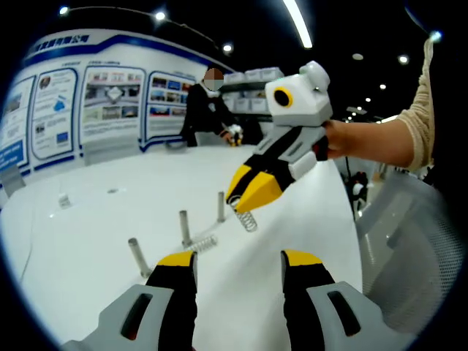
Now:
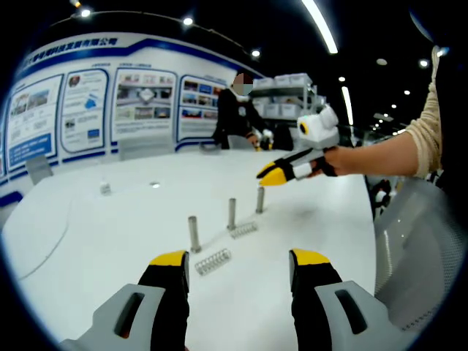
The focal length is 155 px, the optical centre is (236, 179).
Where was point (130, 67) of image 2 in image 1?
[99, 65]
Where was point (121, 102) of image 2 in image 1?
[89, 102]
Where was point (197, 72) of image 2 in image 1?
[166, 68]
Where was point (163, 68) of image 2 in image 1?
[132, 65]
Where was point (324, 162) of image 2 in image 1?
moved
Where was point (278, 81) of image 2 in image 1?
[248, 76]
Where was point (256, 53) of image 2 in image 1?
[227, 47]
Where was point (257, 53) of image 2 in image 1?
[229, 48]
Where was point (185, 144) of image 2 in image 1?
[153, 143]
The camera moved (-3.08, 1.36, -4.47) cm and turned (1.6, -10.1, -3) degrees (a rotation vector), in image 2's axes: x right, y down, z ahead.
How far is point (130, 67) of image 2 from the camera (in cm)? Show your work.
Match in image 1: (99, 65)
Lens distortion: too large to triangulate
Depth by eye ~ 128.9 cm
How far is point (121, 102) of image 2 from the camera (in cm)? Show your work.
Match in image 1: (89, 102)
Lens distortion: too large to triangulate
Depth by eye ~ 139.7 cm
